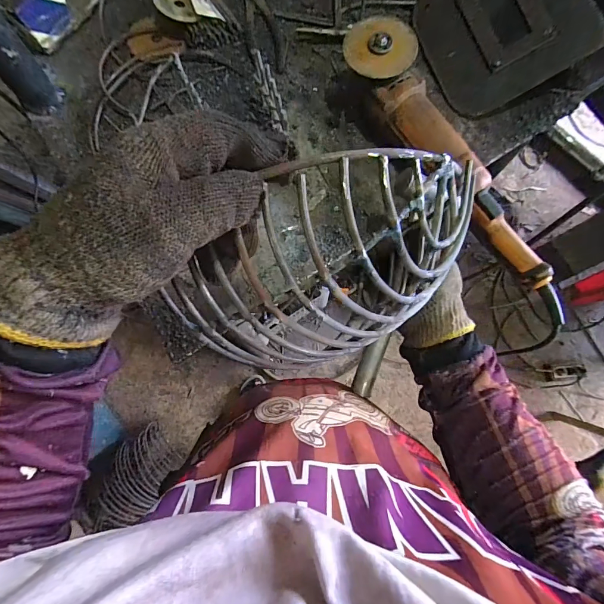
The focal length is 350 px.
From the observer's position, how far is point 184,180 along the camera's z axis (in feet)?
0.601

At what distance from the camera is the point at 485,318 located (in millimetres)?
1360

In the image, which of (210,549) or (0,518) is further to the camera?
(0,518)

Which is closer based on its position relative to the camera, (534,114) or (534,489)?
(534,489)

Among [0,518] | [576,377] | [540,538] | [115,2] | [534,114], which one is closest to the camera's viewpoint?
[0,518]

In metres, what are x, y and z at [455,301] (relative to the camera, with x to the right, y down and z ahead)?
(0.155, 0.000, 0.356)

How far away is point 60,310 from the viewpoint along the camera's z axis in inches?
6.72

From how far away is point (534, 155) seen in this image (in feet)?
4.821

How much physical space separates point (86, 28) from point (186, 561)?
0.716 meters

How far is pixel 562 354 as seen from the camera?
1.345m

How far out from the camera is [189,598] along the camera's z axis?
162 millimetres

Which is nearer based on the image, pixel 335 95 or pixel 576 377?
pixel 335 95

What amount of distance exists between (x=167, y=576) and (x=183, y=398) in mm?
1203

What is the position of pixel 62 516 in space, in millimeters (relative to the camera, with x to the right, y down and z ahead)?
(-165, 148, 243)

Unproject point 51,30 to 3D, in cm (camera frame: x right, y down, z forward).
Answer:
(-36.0, -39.1, 50.8)

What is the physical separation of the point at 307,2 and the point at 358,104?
0.193m

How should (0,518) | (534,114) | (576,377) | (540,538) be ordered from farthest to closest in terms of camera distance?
(576,377), (534,114), (540,538), (0,518)

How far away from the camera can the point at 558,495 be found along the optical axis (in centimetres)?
29.2

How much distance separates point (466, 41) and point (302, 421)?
566mm

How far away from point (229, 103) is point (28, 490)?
514 mm

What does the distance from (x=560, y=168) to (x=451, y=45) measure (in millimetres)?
1215

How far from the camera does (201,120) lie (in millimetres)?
181

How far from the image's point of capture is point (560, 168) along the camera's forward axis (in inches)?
55.44
